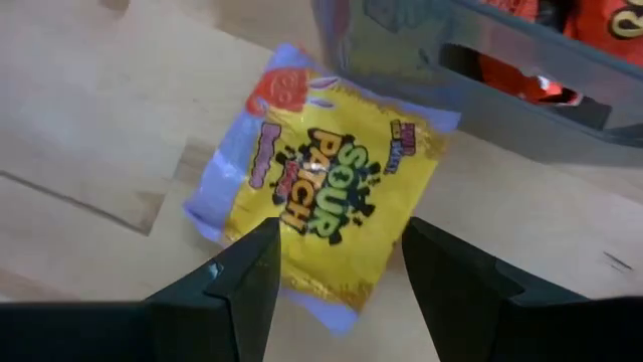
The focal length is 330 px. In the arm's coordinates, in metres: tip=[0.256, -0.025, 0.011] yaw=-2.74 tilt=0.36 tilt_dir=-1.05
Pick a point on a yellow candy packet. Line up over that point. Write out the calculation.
Yellow candy packet: pixel (325, 161)
Where the gripper would land: (351, 233)
Gap right in the picture ≈ -0.009 m
Gap up in the picture ≈ 0.025 m
Picture right, in the arm's axes = (cos(yaw), sin(yaw)) = (cos(-2.74), sin(-2.74)) = (-0.920, -0.391)
Picture up, in the arm's axes = (-sin(yaw), cos(yaw)) = (0.391, -0.920)
Move = gap right × picture right + gap up × picture up = -0.009 × (-0.920, -0.391) + 0.025 × (0.391, -0.920) = (0.018, -0.019) m
Target = tip + move = (0.256, -0.025) + (0.018, -0.019) = (0.274, -0.044) m
Length of the move = √(0.018² + (-0.019)²) = 0.026 m
Already lined up (within 0.02 m)? 0.026 ≥ 0.02, so no
